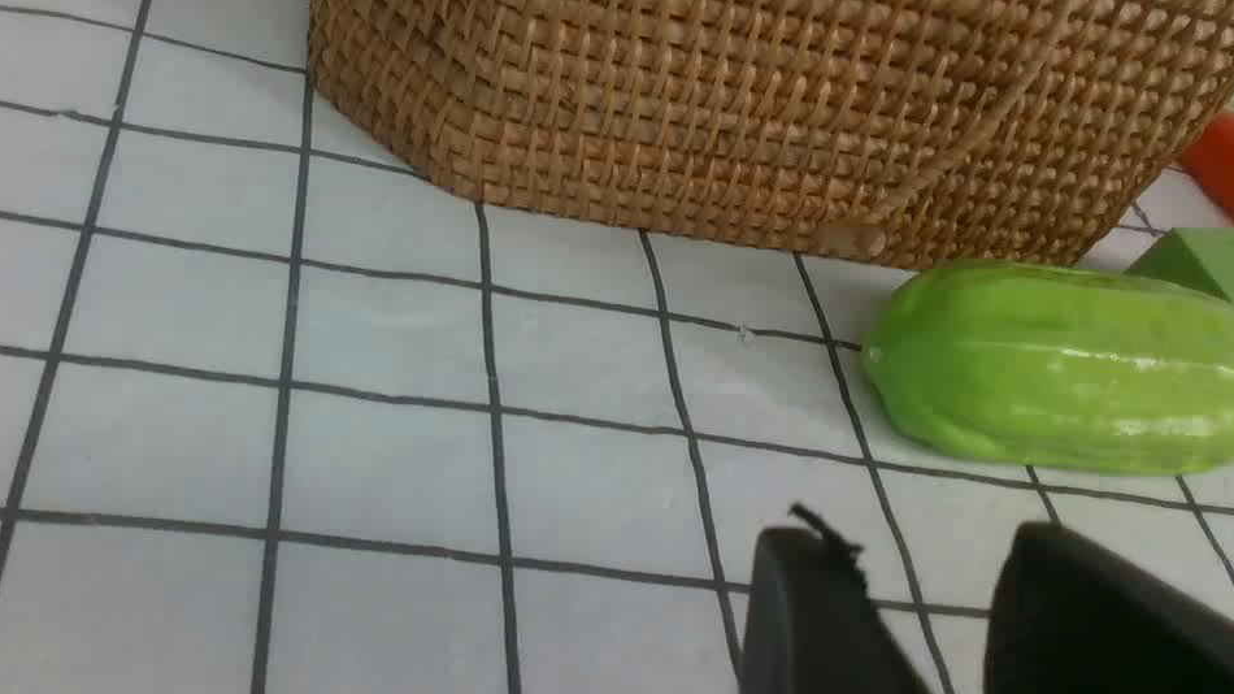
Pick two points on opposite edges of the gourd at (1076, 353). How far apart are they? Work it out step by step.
Physical span ≈ 4.8 cm
Opposite edges: (1066, 467), (1085, 270)
Span in the image = √((1085 - 1066)² + (467 - 270)²) = 198 px
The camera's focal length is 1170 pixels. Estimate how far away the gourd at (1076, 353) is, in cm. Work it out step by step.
Depth = focal length × physical span / span in the image = 1170 × 4.8 / 198 = 28.4 cm
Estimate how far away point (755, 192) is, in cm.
30.9
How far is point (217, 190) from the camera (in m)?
0.296
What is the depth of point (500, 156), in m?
0.300
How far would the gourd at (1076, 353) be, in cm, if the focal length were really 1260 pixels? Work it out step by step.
Depth = focal length × physical span / span in the image = 1260 × 4.8 / 198 = 30.5 cm
